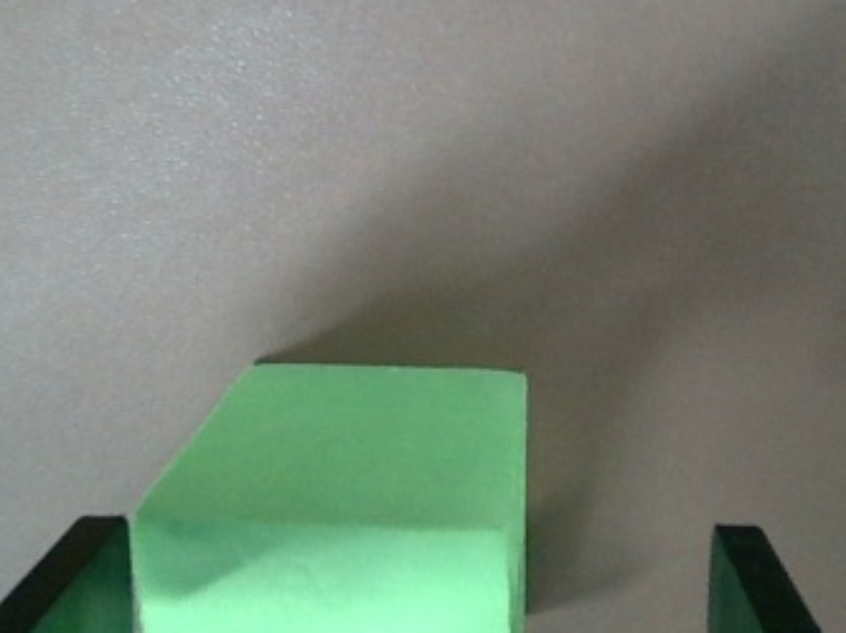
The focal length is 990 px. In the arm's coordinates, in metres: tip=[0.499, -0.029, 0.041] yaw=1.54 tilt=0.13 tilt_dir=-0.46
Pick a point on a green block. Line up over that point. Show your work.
Green block: pixel (331, 545)
Spot straight below the gripper: (421, 574)
Gap right in the image ≈ -0.011 m
Gap up in the image ≈ 0.013 m
Image right, in the arm's axes = (cos(yaw), sin(yaw)) = (cos(1.54), sin(1.54)) = (0.031, 1.000)
Image up, in the arm's axes = (-sin(yaw), cos(yaw)) = (-1.000, 0.031)
Move = gap right × image right + gap up × image up = -0.011 × (0.031, 1.000) + 0.013 × (-1.000, 0.031) = (-0.013, -0.011) m
Goal = tip + move = (0.499, -0.029) + (-0.013, -0.011) = (0.486, -0.040) m
Distance to move = √((-0.013)² + (-0.011)²) = 0.017 m
Lined up already (within 0.02 m)? 0.017 < 0.02, so yes
